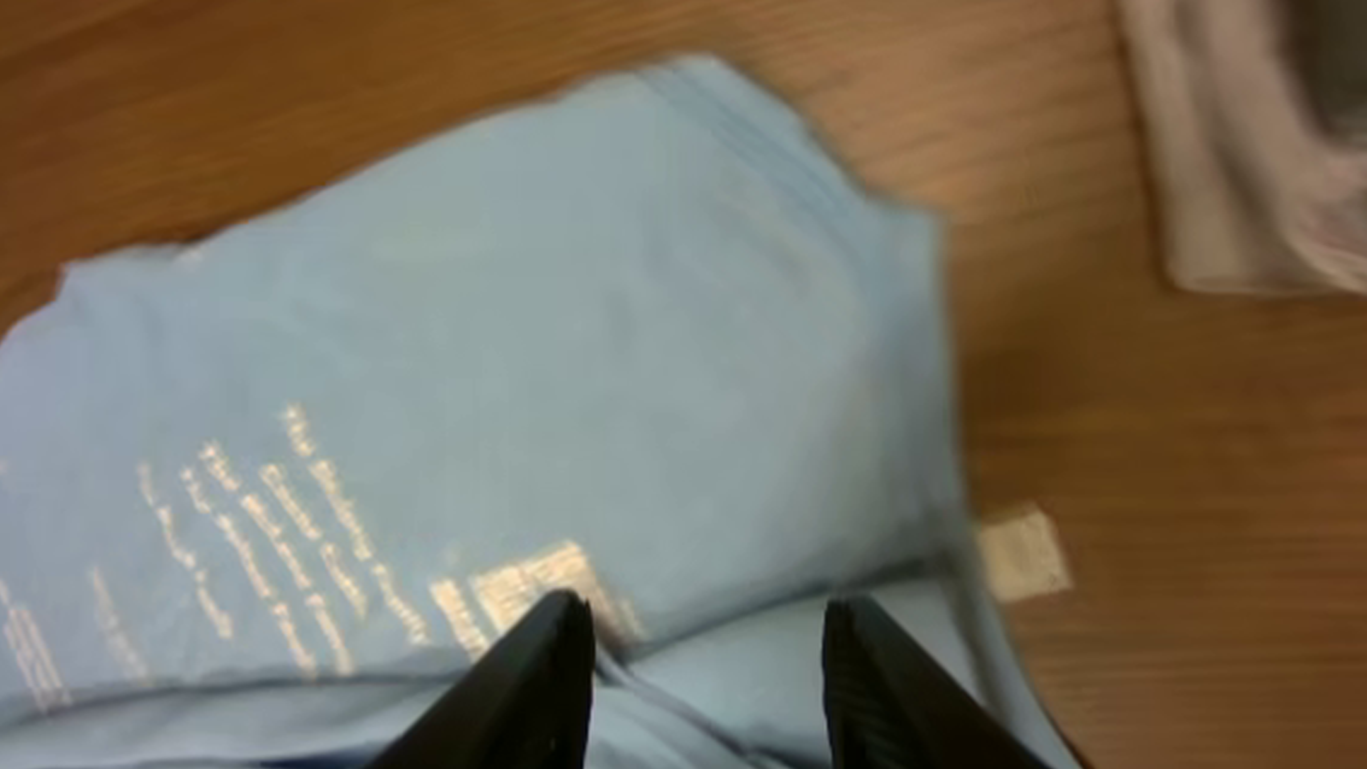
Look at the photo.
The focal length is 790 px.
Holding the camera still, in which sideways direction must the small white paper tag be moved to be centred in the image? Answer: left
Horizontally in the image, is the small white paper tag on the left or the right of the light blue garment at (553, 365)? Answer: right
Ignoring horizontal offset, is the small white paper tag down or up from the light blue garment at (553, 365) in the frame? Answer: down
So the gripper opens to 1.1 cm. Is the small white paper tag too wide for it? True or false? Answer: true
